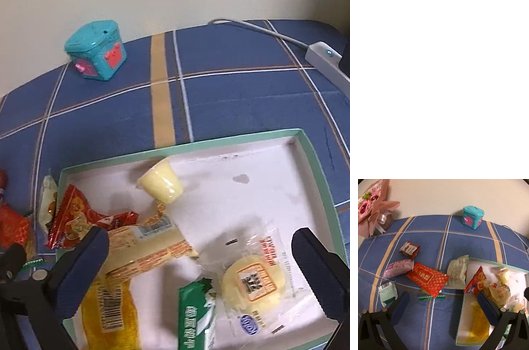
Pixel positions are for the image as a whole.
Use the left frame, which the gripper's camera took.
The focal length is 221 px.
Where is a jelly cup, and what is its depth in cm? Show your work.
Position in the image: (160, 185)
Edge pixels: (149, 195), (175, 173)
Span in pixels = √((175 − 149)² + (195 − 173)²) = 34 px
True span ≈ 3.4 cm
Distance from the camera = focal length × true span / span in pixels = 221 × 3.4 / 34 = 22.1 cm
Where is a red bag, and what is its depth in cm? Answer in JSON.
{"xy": [76, 219], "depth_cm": 18.8}
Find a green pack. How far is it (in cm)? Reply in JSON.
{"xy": [196, 323], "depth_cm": 14.6}
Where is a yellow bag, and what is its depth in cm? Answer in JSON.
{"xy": [109, 320], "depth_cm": 15.0}
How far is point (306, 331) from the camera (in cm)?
16.1
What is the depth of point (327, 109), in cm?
27.9
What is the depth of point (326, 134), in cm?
26.1
